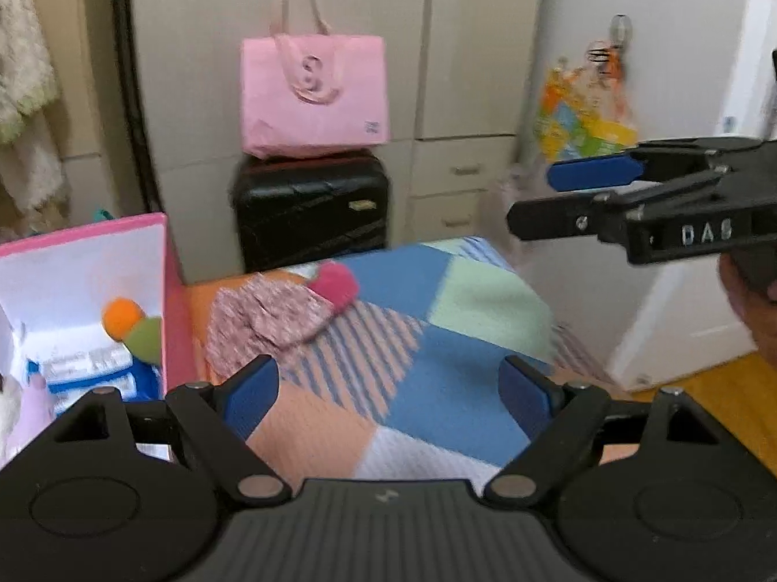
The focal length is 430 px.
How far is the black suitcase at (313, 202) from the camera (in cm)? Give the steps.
Actual size: about 34.0 cm
Endpoints: (236, 217), (389, 188)
Size in the image = sqrt((389 - 236)^2 + (217 - 188)^2) = 156 px
Distance from the camera = focal length * actual size / size in the image = 430 * 34.0 / 156 = 93.7 cm
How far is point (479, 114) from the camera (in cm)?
117.6
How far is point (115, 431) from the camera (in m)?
0.07
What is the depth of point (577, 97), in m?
0.84
